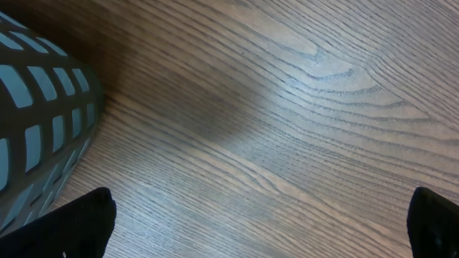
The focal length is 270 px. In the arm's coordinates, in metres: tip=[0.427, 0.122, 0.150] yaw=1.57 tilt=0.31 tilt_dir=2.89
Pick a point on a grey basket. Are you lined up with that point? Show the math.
Grey basket: at (40, 90)
Spot straight below the gripper: (233, 118)
Gap right in the image ≈ -0.097 m
Gap up in the image ≈ 0.035 m
Image right, in the arm's axes = (cos(yaw), sin(yaw)) = (cos(1.57), sin(1.57)) = (0.001, 1.000)
Image up, in the arm's axes = (-sin(yaw), cos(yaw)) = (-1.000, 0.001)
Move = gap right * image right + gap up * image up = -0.097 * (0.001, 1.000) + 0.035 * (-1.000, 0.001) = (-0.035, -0.097) m
New position = tip + move = (0.427, 0.122) + (-0.035, -0.097) = (0.392, 0.025) m
Length of the move = sqrt((-0.035)^2 + (-0.097)^2) = 0.103 m
Lined up (within 0.02 m)? 0.103 >= 0.02, so no
